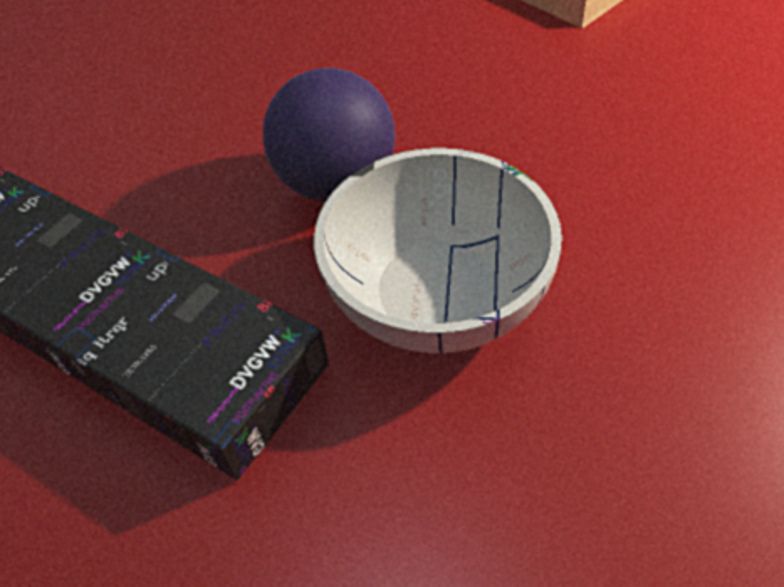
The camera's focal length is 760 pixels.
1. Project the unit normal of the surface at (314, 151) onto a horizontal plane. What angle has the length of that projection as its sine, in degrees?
63 degrees
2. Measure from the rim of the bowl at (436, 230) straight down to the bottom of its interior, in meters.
0.033 metres
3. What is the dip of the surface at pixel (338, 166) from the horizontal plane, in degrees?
77 degrees
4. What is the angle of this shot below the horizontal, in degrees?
52 degrees
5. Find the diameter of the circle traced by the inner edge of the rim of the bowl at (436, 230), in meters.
0.083 metres
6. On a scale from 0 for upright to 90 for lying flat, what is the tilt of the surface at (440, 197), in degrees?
30 degrees
